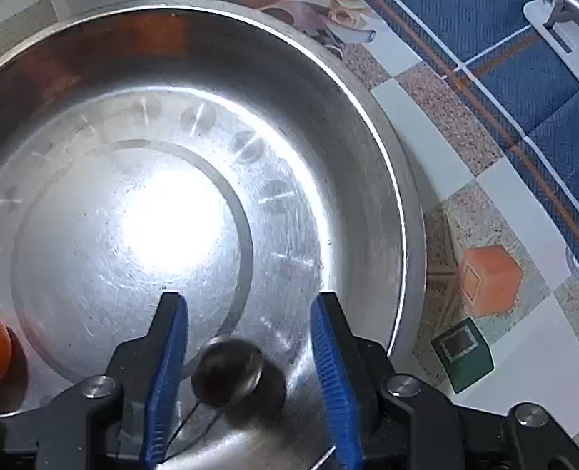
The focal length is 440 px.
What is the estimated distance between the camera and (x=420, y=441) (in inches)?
2.66

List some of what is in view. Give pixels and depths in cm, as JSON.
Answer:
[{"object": "dark fruit", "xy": [228, 371], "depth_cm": 15.0}, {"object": "steel bowl", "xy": [398, 160], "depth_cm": 15.0}]

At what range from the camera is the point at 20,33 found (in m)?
0.219

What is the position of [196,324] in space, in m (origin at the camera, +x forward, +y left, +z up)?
(0.170, 0.036, -0.036)

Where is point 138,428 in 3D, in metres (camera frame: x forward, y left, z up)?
(0.071, 0.026, -0.036)

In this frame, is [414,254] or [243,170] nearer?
[414,254]

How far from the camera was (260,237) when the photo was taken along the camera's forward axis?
0.178m

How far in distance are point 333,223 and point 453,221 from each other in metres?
0.052

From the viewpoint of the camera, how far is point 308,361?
162 millimetres

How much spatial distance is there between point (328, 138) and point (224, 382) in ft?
0.334

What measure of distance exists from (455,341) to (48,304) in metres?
0.173

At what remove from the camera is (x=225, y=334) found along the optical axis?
168 millimetres

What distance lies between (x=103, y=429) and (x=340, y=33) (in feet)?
0.668

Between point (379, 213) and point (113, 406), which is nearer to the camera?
point (113, 406)

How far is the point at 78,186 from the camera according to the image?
0.188 m

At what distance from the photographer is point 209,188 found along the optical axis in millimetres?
186

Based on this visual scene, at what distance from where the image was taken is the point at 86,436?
0.207ft

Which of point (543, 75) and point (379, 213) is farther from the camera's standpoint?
point (543, 75)
